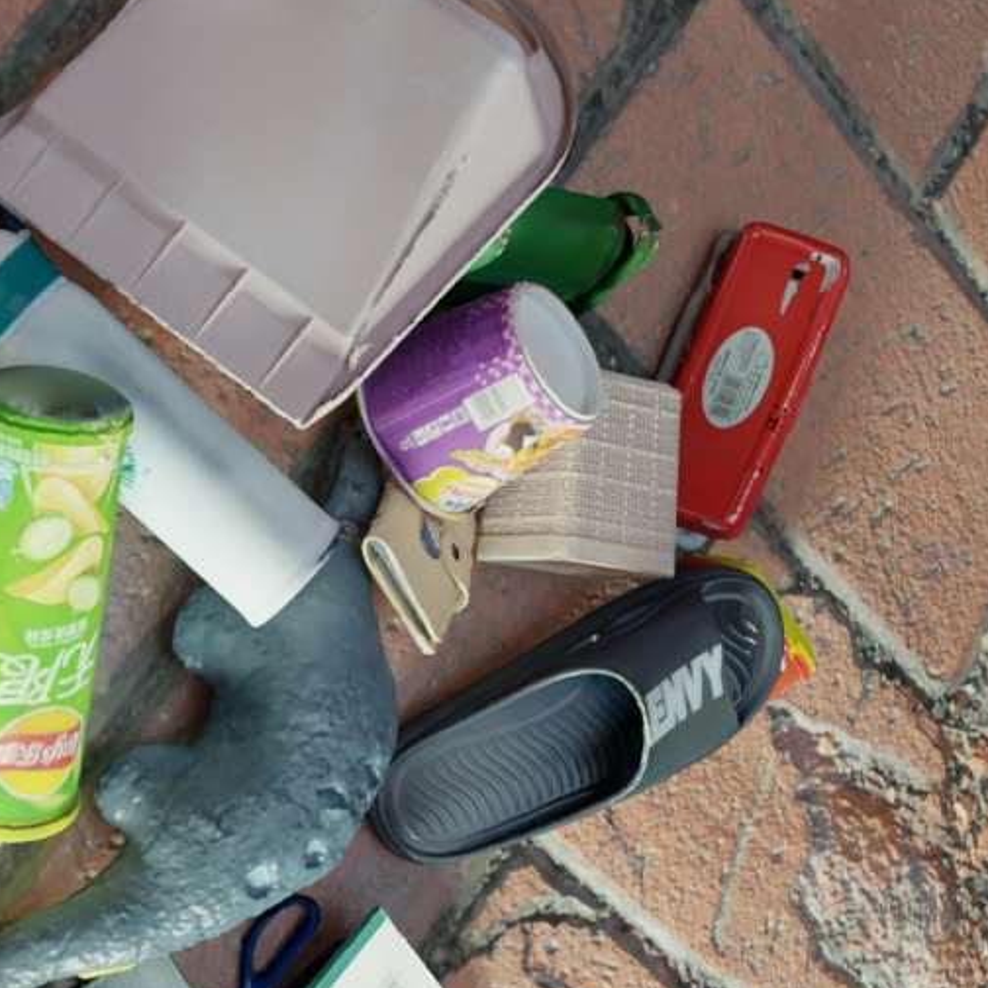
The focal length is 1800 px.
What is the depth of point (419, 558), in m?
0.971
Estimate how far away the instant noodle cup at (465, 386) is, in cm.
96.3
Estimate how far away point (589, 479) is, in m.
0.990
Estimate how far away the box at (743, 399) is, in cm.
111.8
